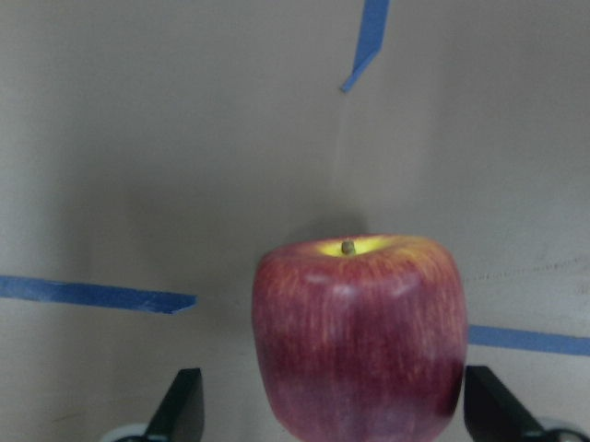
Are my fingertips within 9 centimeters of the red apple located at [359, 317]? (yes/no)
yes
